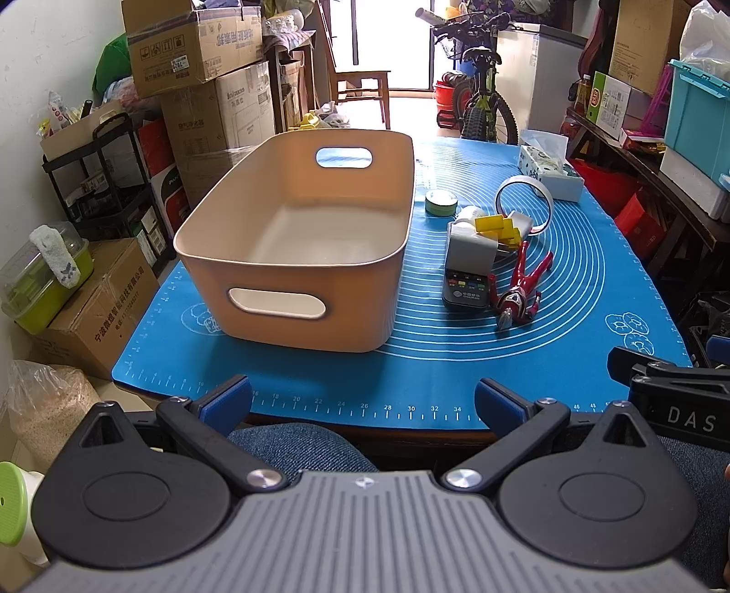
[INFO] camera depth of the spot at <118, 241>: 85.7 cm
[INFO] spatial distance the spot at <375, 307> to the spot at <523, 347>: 16.0 cm
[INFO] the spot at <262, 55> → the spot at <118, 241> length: 85.3 cm
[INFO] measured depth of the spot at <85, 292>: 69.3 cm
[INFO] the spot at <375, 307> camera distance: 25.6 cm
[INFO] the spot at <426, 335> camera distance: 32.3 cm
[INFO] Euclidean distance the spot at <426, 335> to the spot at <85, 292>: 90.4 cm
